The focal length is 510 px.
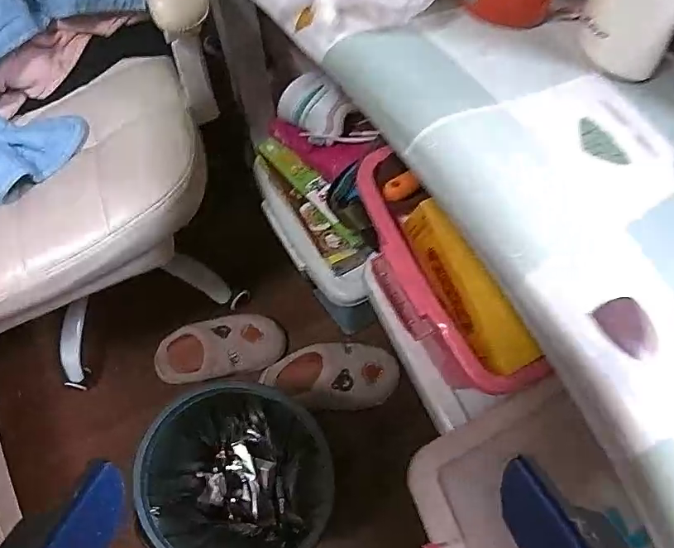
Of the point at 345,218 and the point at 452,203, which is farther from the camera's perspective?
the point at 345,218

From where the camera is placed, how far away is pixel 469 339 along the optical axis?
443 mm

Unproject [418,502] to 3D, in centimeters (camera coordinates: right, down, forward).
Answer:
(6.9, 18.5, 38.4)

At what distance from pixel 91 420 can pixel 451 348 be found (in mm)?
804

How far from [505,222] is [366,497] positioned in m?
0.732

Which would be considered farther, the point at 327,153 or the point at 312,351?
the point at 312,351

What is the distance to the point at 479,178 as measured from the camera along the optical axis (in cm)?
27.1

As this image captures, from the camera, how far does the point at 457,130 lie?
28.7 centimetres

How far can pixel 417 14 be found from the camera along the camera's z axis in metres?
0.347

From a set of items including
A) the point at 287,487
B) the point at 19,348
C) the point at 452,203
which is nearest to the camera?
the point at 452,203

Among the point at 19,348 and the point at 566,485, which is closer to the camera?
the point at 566,485

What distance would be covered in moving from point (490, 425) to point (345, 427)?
0.543 m

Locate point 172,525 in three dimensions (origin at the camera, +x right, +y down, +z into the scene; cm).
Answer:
(-22.0, 33.4, 60.1)

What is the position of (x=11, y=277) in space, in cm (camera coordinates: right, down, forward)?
(-40.5, -0.5, 54.6)

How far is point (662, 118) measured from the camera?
0.992 ft

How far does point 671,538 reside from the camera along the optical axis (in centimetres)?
18.6

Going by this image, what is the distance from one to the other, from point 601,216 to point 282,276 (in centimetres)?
83.9

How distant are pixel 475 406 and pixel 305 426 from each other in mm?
217

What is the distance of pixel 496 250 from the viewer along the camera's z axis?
0.256 m

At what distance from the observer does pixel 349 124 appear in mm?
706

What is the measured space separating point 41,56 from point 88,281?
380 millimetres

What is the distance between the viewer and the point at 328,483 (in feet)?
1.938

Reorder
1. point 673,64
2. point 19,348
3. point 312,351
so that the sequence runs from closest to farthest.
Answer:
point 673,64
point 312,351
point 19,348
